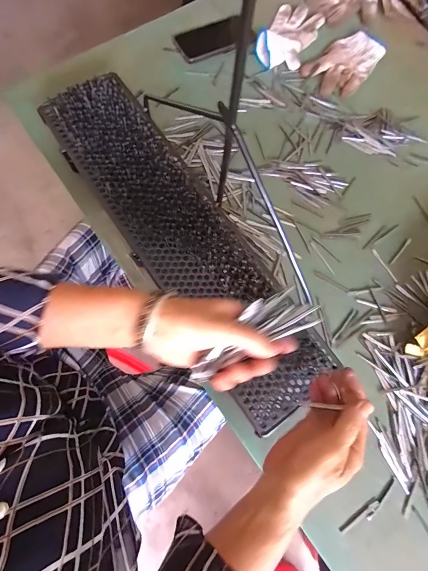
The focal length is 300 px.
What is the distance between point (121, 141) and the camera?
0.452 meters

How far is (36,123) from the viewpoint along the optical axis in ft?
4.204

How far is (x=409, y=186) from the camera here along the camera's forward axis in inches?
22.35

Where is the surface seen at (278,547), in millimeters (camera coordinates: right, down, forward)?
(56, 229, 264)

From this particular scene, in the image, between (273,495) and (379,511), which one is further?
(379,511)

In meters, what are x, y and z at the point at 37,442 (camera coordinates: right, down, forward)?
(-0.150, 0.133, 0.253)

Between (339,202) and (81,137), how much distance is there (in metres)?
0.450

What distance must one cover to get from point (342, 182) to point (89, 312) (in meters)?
0.500

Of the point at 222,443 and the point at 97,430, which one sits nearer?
the point at 97,430

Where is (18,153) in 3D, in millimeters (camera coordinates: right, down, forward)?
(-906, -612, 1357)

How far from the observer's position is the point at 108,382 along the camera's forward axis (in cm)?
48.3

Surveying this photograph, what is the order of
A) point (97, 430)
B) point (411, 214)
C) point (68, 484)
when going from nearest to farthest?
point (68, 484), point (97, 430), point (411, 214)

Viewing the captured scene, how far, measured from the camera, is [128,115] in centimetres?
46.8

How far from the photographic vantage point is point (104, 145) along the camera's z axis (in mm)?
450

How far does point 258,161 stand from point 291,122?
113mm

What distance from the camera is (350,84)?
0.605 meters

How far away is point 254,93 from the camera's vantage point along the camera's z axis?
0.595 meters

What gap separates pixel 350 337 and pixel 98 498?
1.321 feet

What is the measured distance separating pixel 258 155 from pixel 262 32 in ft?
0.874

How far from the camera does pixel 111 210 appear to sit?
17.80 inches

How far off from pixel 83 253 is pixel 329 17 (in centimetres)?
74.7

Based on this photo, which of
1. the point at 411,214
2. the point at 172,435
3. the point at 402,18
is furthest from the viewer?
the point at 402,18

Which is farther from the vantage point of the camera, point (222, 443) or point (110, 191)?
point (222, 443)
